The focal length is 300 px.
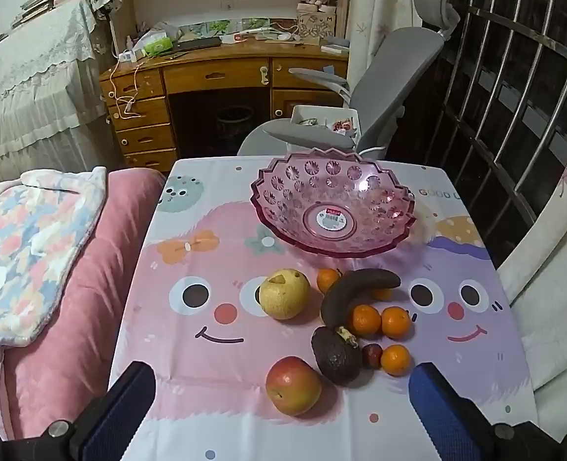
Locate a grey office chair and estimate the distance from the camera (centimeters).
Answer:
[384, 88], 77.1 centimeters

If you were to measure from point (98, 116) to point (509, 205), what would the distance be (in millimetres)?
1768

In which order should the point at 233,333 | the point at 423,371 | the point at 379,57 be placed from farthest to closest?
1. the point at 379,57
2. the point at 233,333
3. the point at 423,371

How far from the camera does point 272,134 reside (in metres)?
0.731

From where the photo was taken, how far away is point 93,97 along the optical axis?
4.105 ft

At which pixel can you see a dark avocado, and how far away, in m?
(337,354), 0.328 m

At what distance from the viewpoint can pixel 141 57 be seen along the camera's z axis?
124.6 centimetres

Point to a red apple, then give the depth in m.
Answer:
[293,385], 0.300 m

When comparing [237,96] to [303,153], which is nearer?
[303,153]

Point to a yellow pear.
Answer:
[284,293]

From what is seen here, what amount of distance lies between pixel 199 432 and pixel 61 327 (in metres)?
0.444

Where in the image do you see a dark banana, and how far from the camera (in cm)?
[359,290], 39.6 cm

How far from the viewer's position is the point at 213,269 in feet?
1.547

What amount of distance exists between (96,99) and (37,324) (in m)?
1.275

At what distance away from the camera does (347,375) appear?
0.322 meters

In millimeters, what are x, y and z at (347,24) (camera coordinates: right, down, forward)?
(328, -1092, 1300)

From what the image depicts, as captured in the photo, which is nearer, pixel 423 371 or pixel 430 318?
pixel 423 371

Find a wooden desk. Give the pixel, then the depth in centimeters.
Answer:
(207, 78), 123.0 centimeters

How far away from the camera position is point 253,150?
1.064m

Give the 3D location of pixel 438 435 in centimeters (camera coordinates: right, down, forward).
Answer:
(5.1, 6.3, 7.1)

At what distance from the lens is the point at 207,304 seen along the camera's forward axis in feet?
1.403

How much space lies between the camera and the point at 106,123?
1.396 m

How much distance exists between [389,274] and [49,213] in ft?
3.117
